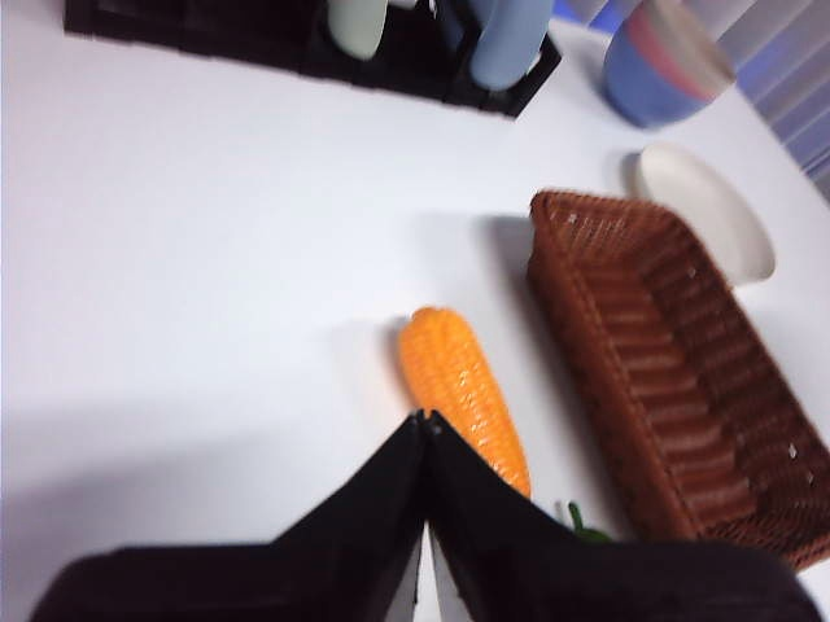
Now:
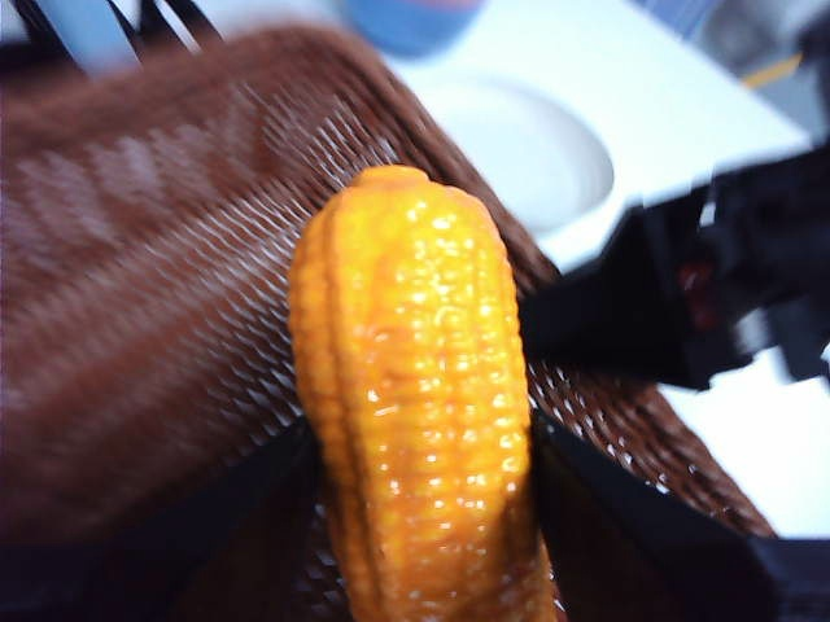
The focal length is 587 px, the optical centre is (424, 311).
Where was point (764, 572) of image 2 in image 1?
on the gripper
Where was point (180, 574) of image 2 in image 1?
on the gripper
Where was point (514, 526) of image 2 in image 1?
moved
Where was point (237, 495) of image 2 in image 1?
on the gripper
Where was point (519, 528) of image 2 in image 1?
moved
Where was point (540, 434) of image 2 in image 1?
on the gripper
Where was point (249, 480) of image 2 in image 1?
on the gripper
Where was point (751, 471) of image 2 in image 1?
out of view
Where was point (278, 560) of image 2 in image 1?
on the gripper
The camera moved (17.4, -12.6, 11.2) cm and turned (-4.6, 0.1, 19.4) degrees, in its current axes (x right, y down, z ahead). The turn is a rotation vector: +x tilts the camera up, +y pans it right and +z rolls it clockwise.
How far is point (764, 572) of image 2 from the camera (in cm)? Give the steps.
Same point in image 1: it moves with the camera, so can't triangulate
Estimated depth ≈ 5.5 cm
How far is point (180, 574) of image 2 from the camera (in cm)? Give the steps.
Same point in image 1: it moves with the camera, so can't triangulate
Estimated depth ≈ 7.1 cm
